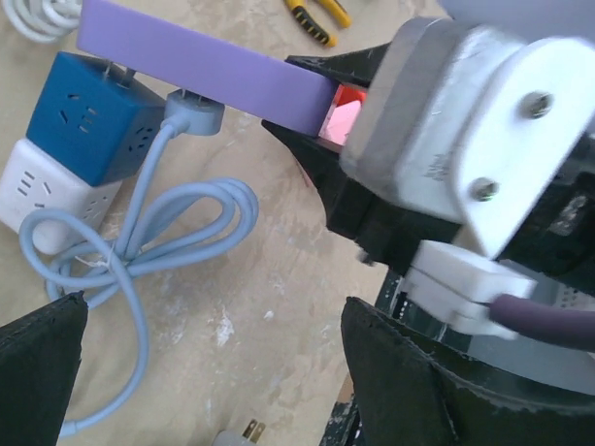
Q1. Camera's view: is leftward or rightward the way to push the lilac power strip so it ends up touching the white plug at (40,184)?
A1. leftward

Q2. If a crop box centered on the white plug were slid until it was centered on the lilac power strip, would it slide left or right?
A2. right

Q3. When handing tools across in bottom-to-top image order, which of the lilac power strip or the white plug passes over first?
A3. the white plug

